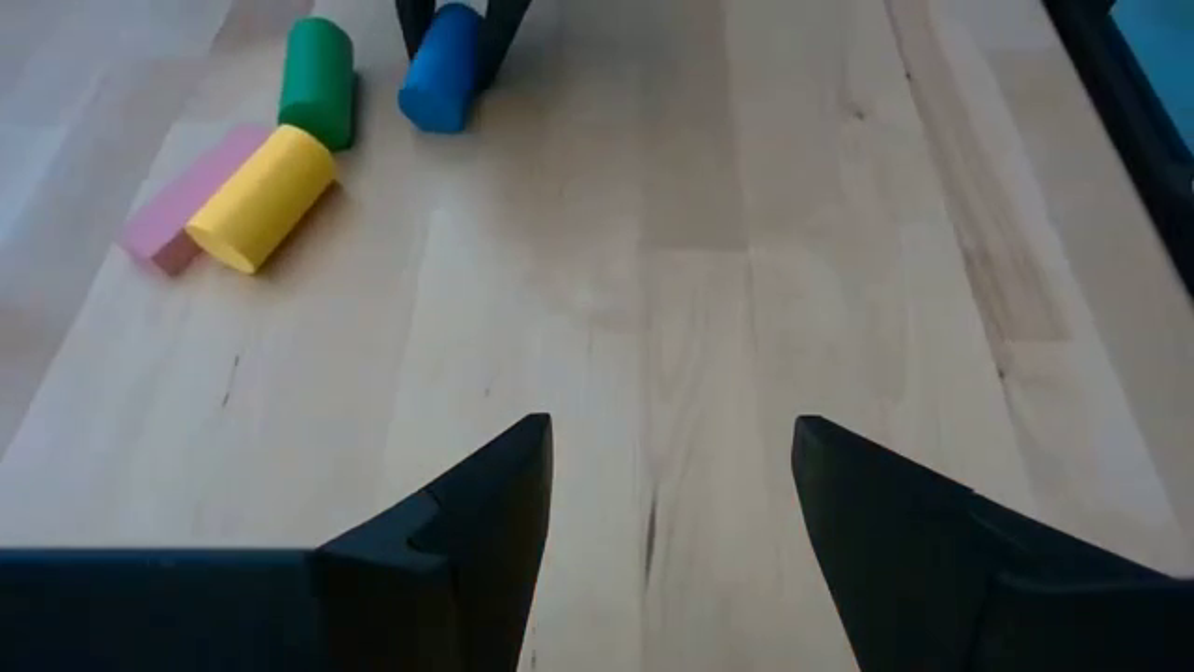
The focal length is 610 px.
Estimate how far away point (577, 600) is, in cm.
20.1
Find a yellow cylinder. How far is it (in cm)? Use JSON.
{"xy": [237, 226], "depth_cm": 24.0}
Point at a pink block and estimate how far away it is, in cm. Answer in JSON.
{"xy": [155, 241], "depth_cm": 25.0}
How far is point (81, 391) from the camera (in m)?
0.234
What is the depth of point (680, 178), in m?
0.284
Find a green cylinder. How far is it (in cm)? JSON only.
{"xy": [318, 77], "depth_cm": 27.6}
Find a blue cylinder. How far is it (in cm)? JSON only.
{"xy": [441, 75], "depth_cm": 27.6}
